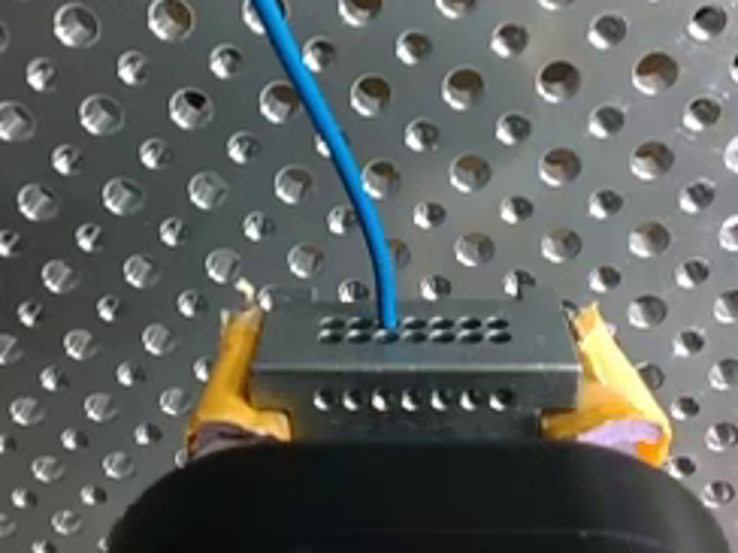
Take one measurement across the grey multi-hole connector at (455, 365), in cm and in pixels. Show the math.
Physical size ≈ 4.0 cm
Edge pixels: (255, 369), (578, 364)
Apparent size = sqrt((578 - 255)^2 + (369 - 364)^2) = 323 px
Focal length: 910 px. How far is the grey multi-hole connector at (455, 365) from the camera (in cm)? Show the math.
Distance = focal length * physical size / apparent size = 910 * 4.0 / 323 = 11.3 cm
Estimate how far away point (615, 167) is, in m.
0.203
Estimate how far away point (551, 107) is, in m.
0.197
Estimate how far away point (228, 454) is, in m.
0.082
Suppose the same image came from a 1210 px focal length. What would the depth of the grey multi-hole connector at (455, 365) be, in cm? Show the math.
Distance = focal length * physical size / apparent size = 1210 * 4.0 / 323 = 15.0 cm
